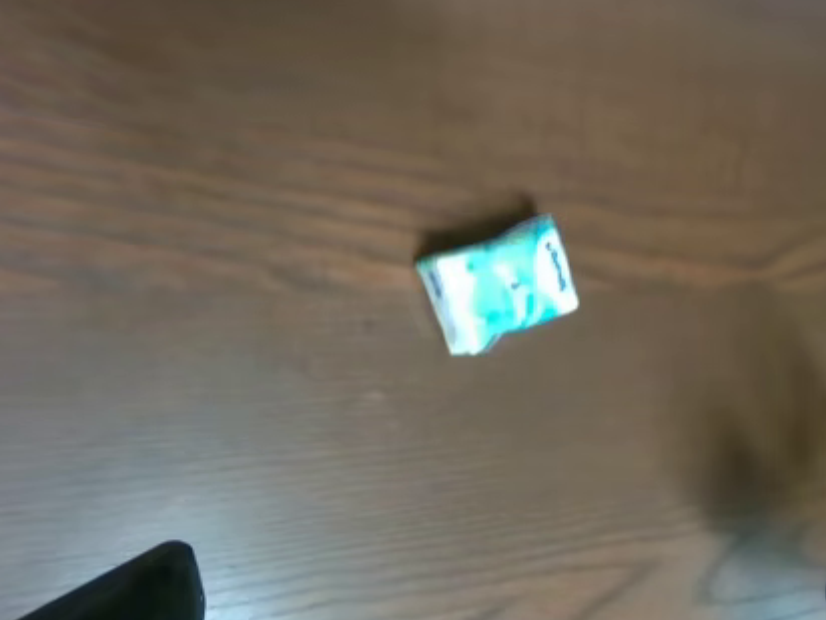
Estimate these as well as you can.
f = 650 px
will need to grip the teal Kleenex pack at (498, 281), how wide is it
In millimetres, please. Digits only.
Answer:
46
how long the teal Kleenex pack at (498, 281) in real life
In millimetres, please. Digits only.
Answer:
74
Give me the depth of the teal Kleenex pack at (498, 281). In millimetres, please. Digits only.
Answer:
320
